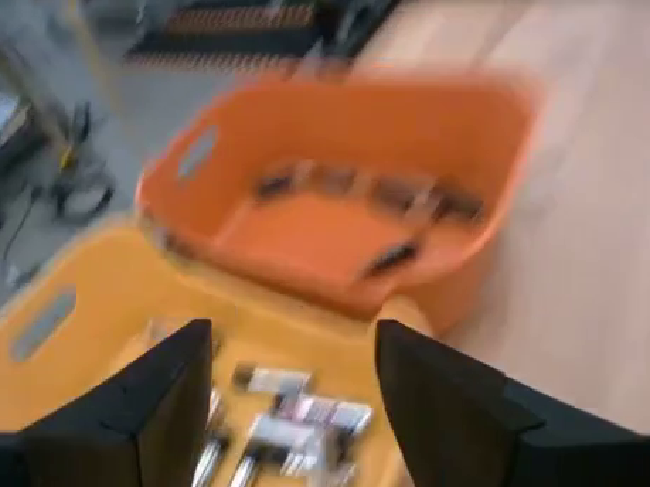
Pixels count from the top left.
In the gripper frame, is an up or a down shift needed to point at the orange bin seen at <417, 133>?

up

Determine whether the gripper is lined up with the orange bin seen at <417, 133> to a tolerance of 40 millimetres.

no

